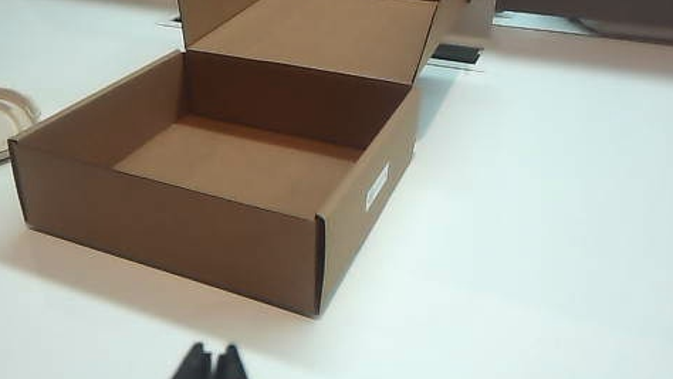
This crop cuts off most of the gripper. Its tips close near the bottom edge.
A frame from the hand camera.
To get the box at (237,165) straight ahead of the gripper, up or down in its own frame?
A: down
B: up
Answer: A: down
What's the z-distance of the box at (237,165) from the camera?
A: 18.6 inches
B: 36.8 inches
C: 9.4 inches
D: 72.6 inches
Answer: A: 18.6 inches
